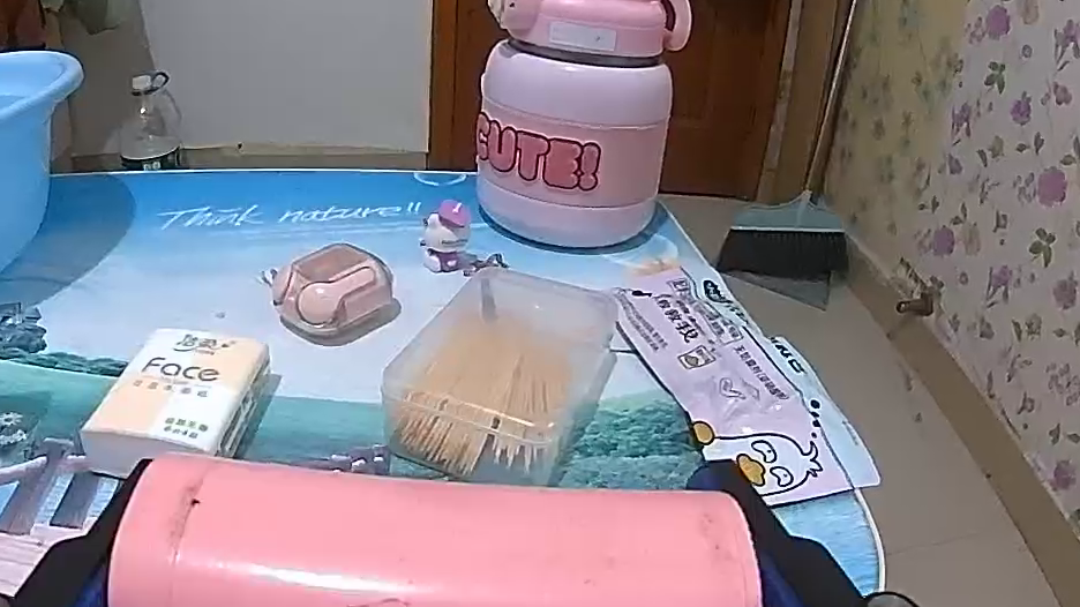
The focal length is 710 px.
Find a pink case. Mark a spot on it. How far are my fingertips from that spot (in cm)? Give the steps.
Where the fingertips would meet: pixel (442, 464), depth ≈ 12.9 cm
Pink case: pixel (328, 290), depth ≈ 28.2 cm
Ahead = object depth - fingertip depth = 28.2 - 12.9 = 15.3 cm
Right of the fingertips ≈ -4.5 cm
Down from the fingertips ≈ -2.8 cm
Total distance = √(ahead² + right² + down²) = √(15.3² + (-4.5)² + (-2.8)²) = 16.2 cm
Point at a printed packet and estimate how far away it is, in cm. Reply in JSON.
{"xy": [747, 391], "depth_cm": 25.4}
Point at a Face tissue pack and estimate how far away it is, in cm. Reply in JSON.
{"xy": [178, 399], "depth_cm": 22.0}
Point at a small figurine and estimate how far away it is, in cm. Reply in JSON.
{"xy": [449, 238], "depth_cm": 33.7}
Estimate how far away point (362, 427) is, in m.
0.246
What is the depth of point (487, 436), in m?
0.230
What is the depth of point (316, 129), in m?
1.764
